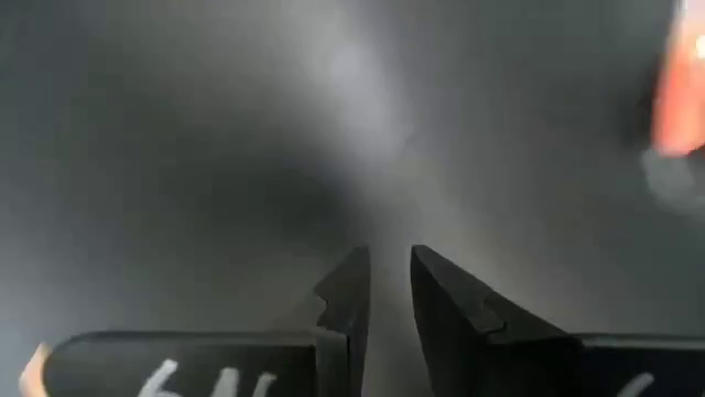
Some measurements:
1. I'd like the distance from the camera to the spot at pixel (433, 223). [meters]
approx. 0.179 meters
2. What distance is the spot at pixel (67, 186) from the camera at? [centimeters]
approx. 15.8 centimeters
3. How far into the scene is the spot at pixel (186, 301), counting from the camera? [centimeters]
approx. 16.9 centimeters
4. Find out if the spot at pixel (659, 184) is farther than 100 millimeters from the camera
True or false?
true
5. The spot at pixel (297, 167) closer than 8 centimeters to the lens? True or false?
false
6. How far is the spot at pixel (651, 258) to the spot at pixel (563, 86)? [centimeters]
approx. 10.8 centimeters
